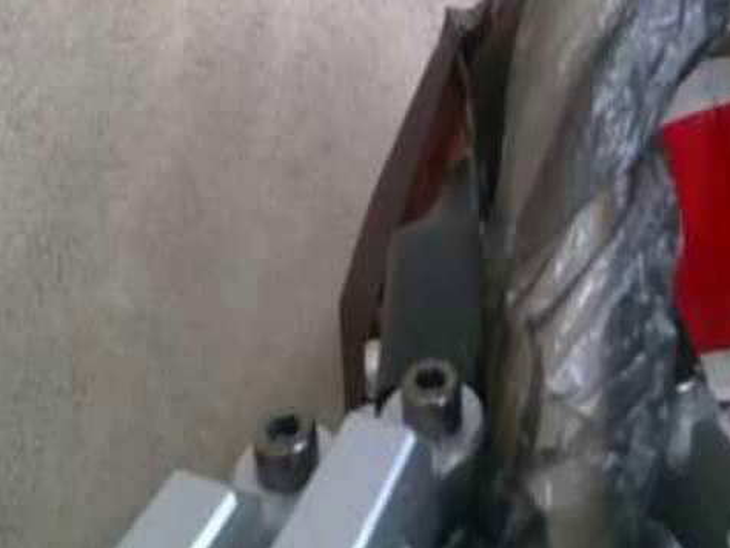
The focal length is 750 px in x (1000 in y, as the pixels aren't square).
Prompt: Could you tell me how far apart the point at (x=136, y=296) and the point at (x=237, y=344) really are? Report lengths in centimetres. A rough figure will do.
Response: 4 centimetres

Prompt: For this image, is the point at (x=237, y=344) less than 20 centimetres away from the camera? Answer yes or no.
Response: No

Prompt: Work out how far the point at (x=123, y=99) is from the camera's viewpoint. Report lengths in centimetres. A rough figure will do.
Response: 32 centimetres

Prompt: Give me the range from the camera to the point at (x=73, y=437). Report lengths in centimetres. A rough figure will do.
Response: 30 centimetres

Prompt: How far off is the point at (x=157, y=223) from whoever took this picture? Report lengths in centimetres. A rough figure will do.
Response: 32 centimetres

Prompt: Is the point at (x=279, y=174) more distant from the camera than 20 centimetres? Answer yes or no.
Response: Yes

